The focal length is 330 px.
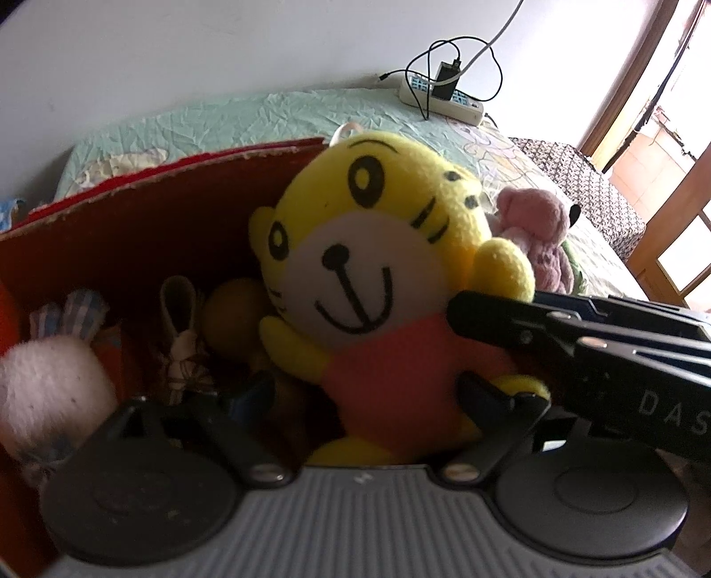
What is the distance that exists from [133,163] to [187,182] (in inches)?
11.10

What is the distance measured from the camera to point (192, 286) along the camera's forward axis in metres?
0.202

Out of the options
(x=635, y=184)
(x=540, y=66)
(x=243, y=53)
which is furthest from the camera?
(x=635, y=184)

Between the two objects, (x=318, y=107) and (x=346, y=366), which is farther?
(x=318, y=107)

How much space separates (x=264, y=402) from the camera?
11.8cm

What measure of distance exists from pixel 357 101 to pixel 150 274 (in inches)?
18.73

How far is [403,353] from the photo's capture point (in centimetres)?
13.6

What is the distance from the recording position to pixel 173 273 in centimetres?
19.4

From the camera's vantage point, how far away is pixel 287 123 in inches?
16.68

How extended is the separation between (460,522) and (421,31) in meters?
0.712

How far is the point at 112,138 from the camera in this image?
34.2 centimetres

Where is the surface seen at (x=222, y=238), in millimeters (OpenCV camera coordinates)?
(-91, -36, 194)

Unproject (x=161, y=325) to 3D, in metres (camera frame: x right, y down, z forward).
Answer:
(-0.142, 0.022, 0.197)

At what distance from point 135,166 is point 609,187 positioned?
4.510 ft

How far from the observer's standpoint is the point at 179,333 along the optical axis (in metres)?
0.182

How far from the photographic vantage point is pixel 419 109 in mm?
539

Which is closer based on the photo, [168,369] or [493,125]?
[168,369]

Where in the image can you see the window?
[671, 91]
